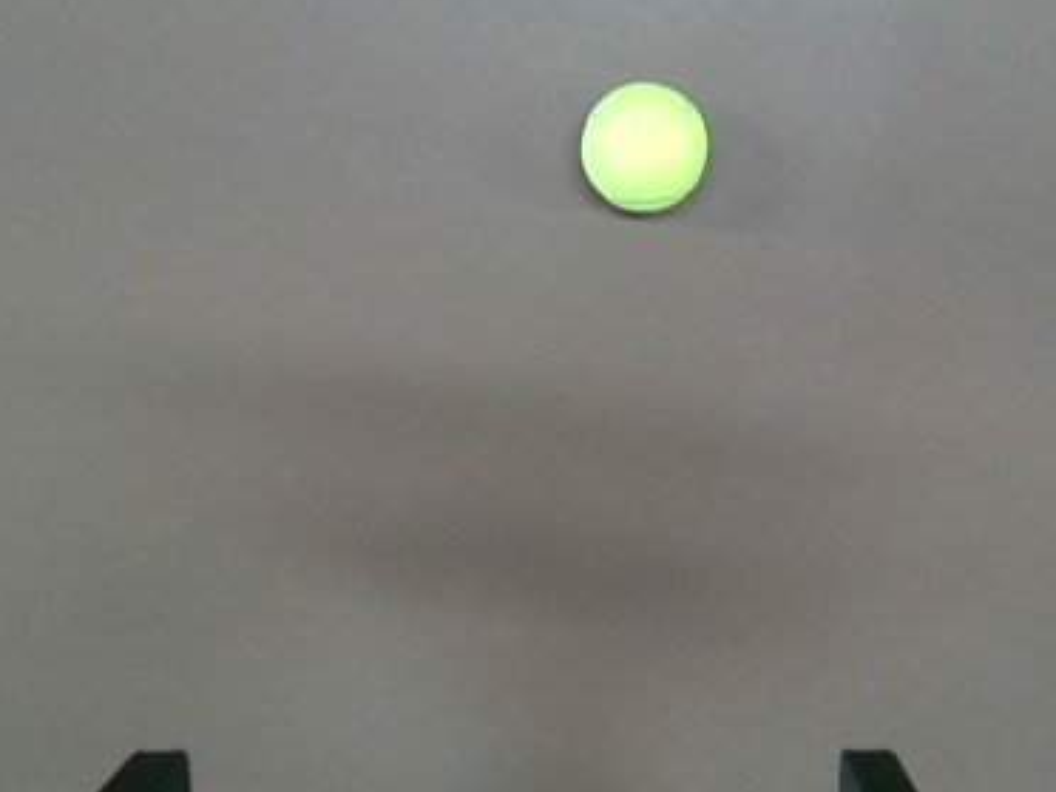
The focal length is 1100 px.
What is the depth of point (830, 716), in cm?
67.3
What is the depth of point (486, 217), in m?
0.613
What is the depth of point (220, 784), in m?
0.691
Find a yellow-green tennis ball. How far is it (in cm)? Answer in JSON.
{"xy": [645, 143], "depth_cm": 55.7}
